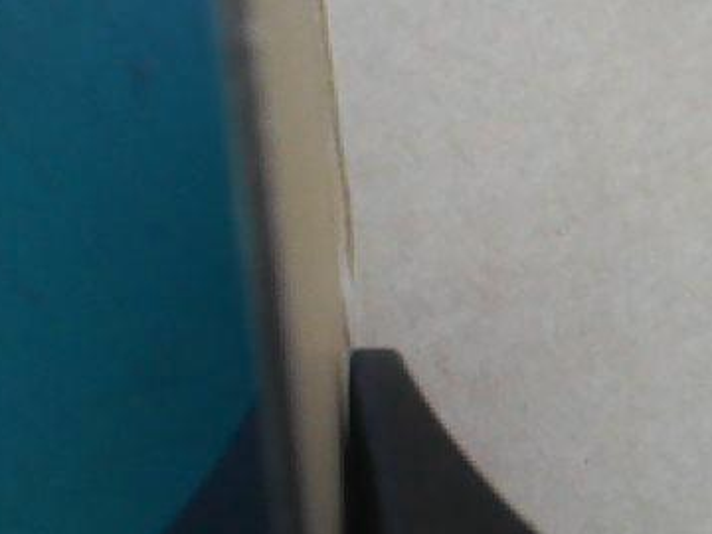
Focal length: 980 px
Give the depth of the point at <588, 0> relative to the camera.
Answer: Its depth is about 0.211 m.
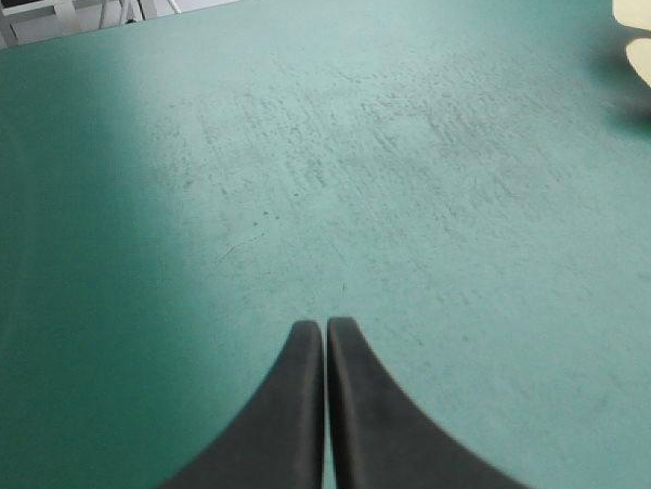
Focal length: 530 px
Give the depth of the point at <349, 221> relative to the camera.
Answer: Its depth is about 0.390 m.
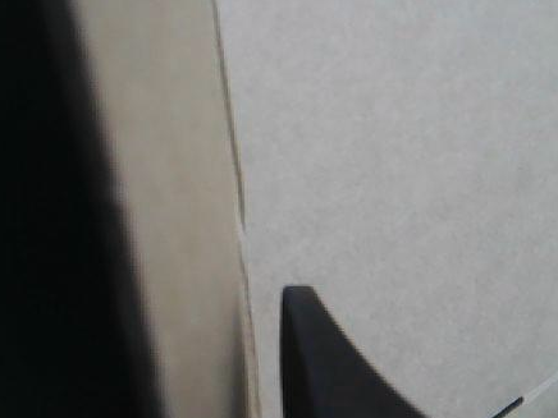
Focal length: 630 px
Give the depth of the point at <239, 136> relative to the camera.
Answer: Its depth is about 0.145 m.
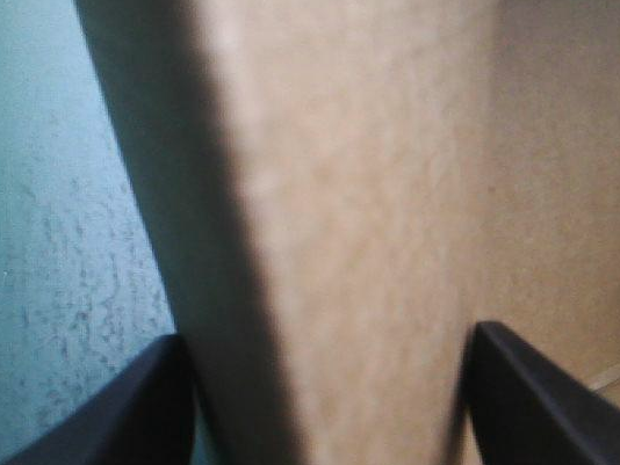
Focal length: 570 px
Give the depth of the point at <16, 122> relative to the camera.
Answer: Its depth is about 0.358 m.
